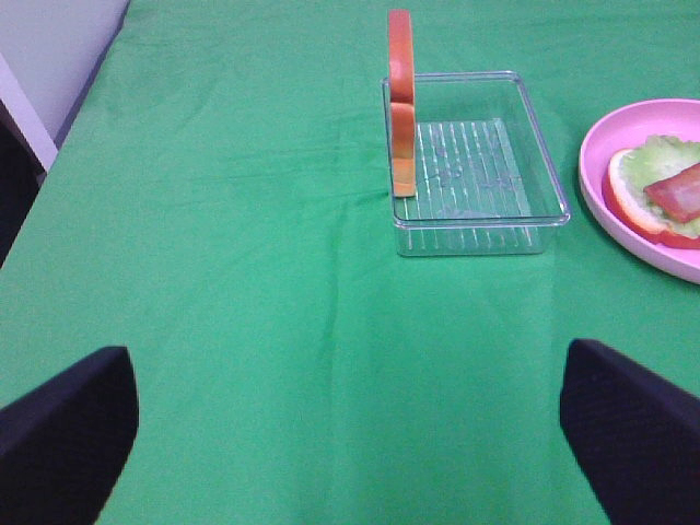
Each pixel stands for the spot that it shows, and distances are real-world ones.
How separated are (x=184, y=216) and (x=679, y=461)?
17.79 inches

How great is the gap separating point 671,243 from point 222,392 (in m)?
0.36

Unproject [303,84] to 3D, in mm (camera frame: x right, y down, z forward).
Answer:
(-50, -173, 606)

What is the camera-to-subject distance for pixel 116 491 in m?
0.34

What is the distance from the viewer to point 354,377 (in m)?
0.38

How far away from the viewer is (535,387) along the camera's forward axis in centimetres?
37.3

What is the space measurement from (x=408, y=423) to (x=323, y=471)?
6.3cm

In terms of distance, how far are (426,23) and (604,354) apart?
0.64 metres

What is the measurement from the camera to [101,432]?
0.342 feet

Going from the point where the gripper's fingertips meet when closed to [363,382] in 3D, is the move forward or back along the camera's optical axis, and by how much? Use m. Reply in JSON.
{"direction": "forward", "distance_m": 0.259}

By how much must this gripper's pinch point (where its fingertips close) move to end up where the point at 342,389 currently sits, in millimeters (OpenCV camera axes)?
(-3, 74, 256)

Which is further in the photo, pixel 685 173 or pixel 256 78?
pixel 256 78

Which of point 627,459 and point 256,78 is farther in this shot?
point 256,78

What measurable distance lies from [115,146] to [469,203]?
35.6cm

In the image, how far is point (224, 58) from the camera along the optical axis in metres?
0.65

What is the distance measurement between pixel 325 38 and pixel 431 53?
0.433ft

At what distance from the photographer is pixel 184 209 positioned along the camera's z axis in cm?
49.1

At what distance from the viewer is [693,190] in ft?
1.40

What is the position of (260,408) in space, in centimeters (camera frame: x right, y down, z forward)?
(-5.9, 11.6, 37.0)

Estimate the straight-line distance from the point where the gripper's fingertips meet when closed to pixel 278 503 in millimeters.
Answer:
252

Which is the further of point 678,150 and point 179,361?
point 678,150

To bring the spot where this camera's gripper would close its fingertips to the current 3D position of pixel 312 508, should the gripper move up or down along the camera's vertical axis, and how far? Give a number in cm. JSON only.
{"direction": "down", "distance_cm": 13.2}

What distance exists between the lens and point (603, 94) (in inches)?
22.67

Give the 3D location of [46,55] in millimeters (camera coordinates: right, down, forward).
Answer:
(-329, -200, 595)

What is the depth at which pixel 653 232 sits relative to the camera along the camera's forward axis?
1.416 feet

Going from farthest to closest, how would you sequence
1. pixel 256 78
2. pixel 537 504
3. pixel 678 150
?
pixel 256 78 > pixel 678 150 > pixel 537 504

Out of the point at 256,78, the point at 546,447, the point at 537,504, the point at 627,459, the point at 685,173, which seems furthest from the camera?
the point at 256,78
